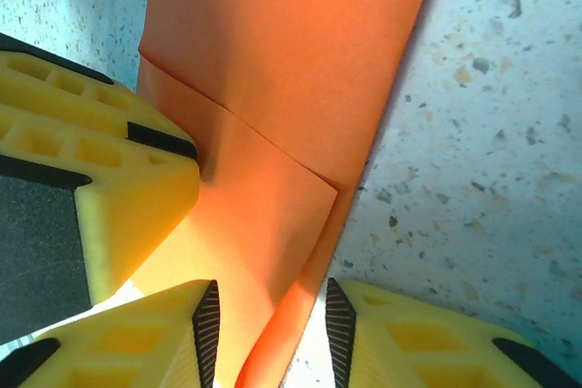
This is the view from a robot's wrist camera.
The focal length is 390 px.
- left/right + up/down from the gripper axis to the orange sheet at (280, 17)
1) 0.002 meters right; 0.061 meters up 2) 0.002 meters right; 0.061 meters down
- 1)
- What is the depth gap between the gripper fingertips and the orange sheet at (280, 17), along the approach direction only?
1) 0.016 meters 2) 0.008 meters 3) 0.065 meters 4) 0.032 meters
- 4)
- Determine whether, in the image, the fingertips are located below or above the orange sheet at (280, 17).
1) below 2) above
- 1)
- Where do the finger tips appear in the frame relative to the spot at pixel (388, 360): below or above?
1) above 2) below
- 1)
